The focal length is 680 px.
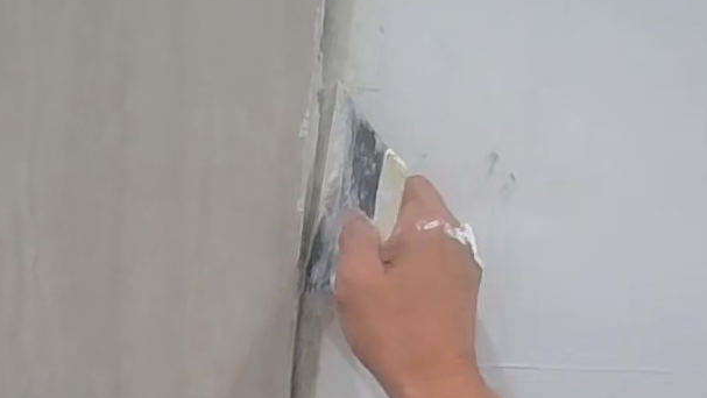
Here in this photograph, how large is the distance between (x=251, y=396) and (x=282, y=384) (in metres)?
0.024

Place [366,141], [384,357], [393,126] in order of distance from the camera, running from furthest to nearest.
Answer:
[393,126] → [366,141] → [384,357]

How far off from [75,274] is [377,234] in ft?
0.705

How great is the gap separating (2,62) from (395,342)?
29.9cm

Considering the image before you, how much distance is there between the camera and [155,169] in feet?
1.437

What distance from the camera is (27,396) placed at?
47.7 cm

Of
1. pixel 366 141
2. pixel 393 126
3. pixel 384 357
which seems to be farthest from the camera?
pixel 393 126

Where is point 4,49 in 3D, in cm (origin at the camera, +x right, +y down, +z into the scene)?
(-21.7, -9.3, 42.3)

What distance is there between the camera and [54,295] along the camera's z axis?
46.3cm

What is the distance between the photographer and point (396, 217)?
378 millimetres

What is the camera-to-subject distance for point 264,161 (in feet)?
1.434

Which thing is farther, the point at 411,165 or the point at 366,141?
the point at 411,165

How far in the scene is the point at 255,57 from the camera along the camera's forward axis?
420mm

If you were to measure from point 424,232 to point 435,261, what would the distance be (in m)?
0.016

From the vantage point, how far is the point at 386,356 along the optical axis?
13.63 inches

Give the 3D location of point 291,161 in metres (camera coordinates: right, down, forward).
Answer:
(-0.040, -0.024, 0.439)

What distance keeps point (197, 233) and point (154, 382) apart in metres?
0.115

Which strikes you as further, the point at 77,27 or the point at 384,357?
the point at 77,27

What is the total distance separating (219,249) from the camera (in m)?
0.450

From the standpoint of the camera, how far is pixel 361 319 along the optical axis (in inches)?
13.95

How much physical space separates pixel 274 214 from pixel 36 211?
0.158 m

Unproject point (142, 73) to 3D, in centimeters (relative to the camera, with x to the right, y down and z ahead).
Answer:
(-13.1, -7.8, 42.4)

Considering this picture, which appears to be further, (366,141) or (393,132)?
(393,132)
